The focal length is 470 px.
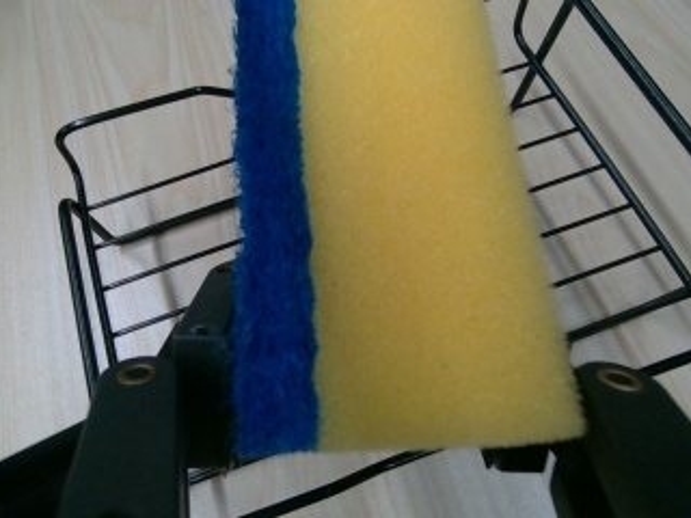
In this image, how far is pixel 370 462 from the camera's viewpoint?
0.575ft

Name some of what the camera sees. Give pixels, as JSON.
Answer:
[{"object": "sponge", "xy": [407, 216]}]

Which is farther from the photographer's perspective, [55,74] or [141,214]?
[55,74]

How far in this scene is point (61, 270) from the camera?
20.1 centimetres

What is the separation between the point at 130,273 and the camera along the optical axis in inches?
7.90

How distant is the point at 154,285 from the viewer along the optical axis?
19.9 cm

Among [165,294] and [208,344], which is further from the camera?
[165,294]

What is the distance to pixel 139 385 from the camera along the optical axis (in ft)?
0.219

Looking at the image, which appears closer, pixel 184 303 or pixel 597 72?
pixel 184 303

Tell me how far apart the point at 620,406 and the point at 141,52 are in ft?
0.878

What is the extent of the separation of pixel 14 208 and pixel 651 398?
9.91 inches

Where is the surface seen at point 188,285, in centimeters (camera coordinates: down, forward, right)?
(1.2, 19.9, -6.8)

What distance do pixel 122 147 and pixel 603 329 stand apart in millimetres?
230

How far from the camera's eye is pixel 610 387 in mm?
72

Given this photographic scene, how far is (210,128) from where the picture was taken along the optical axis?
228 millimetres

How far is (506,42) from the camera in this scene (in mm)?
247

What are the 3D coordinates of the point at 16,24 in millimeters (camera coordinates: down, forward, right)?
(-137, 255, -192)
